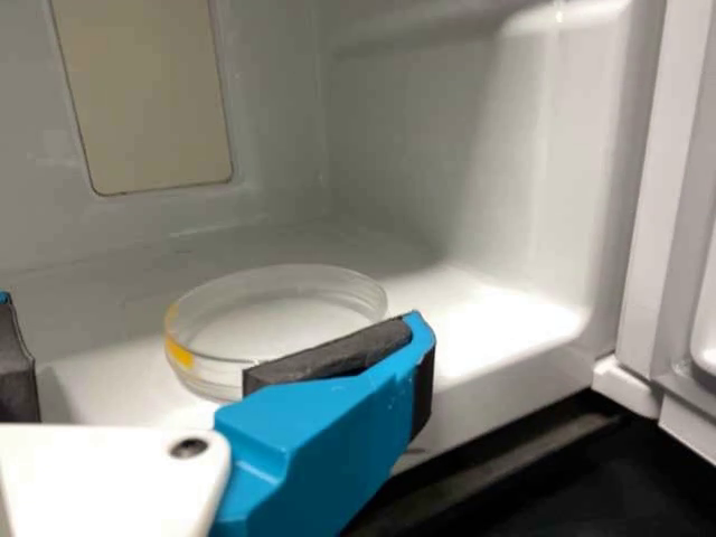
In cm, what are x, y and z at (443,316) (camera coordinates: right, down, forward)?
(4.6, 2.6, 25.8)

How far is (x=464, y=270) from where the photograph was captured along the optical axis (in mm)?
310

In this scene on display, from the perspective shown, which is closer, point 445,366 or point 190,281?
point 445,366

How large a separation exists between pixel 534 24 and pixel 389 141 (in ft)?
0.49

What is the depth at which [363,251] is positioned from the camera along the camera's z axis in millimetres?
367

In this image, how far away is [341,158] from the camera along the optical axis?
434mm

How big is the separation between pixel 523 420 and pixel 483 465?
3.5cm

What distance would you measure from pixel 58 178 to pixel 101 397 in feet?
0.73

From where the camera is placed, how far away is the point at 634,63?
194 millimetres

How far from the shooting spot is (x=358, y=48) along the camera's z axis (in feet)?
1.25

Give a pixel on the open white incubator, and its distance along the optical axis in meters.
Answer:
[471, 223], 0.297 meters

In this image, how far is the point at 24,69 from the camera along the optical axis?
0.34 metres

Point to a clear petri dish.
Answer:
[275,326]

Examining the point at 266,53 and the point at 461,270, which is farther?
the point at 266,53

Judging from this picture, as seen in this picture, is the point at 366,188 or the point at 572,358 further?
the point at 366,188

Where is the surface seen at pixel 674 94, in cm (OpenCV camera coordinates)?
(11.6, -6.2, 18.3)

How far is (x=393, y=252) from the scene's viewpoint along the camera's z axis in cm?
35.8

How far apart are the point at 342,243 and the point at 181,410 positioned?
0.21m

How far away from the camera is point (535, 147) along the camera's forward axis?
24.1cm
